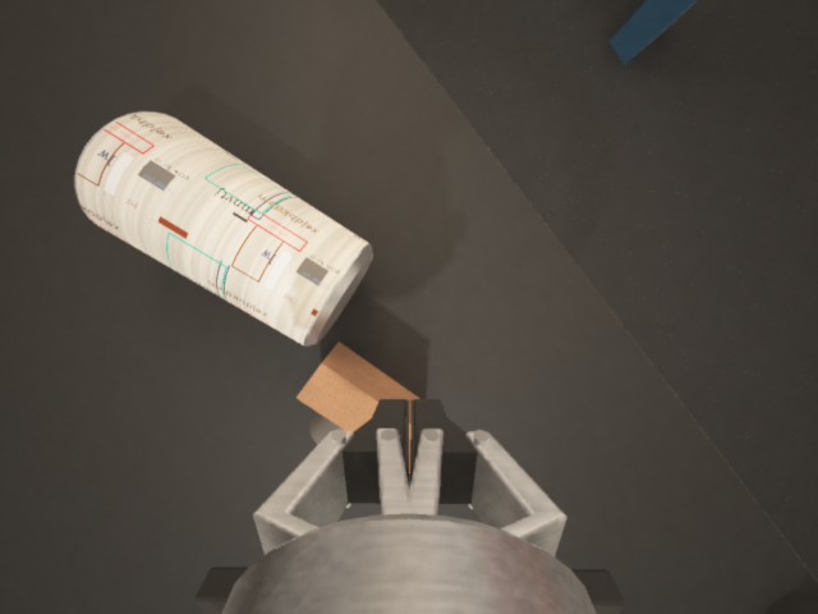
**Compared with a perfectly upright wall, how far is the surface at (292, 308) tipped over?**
~64°

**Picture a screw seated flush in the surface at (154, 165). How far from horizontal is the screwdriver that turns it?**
~76°

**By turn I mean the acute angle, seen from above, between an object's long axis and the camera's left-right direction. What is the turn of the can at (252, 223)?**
~32°

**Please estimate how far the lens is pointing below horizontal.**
~83°

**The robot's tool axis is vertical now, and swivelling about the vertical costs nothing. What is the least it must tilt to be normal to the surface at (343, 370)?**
~89°

